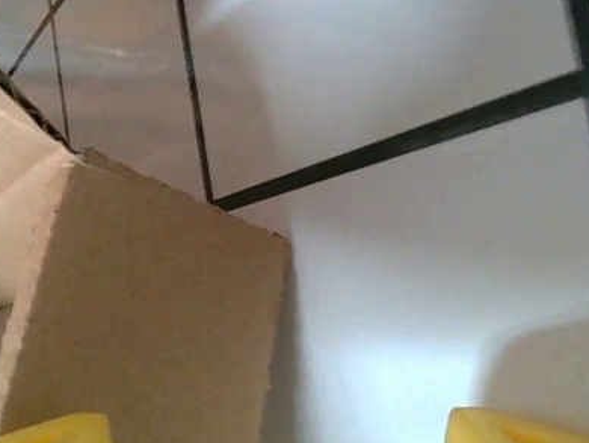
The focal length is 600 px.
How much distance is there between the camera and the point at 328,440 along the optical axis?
128 millimetres

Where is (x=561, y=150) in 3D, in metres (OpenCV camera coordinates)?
(0.038, -0.010, 0.086)

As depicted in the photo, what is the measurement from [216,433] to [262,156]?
6.2cm

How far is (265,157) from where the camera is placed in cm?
13.9

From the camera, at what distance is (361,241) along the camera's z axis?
117mm

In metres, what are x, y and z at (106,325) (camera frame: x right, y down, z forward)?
(-0.034, 0.019, 0.105)

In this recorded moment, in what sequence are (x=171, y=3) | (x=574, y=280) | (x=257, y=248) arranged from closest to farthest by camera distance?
(x=574, y=280)
(x=257, y=248)
(x=171, y=3)

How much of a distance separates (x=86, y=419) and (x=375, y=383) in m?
0.056

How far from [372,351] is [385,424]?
0.014m

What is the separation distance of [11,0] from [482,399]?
0.285 metres

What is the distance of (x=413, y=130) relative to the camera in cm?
10.6

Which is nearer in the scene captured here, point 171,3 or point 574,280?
point 574,280

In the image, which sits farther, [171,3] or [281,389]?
[171,3]

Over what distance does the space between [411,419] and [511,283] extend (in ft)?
0.111

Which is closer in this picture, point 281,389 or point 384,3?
point 384,3

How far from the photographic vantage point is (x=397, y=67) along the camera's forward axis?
10.7 cm

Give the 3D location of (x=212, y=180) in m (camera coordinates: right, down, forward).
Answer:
(-0.022, -0.011, 0.157)

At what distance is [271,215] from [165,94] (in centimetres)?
5.9

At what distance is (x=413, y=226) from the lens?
0.352ft

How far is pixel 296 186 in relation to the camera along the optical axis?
0.428 feet

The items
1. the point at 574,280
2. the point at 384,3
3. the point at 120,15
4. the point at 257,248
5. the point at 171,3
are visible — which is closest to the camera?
the point at 574,280

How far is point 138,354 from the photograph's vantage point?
10.9 cm

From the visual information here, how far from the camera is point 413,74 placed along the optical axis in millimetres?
105
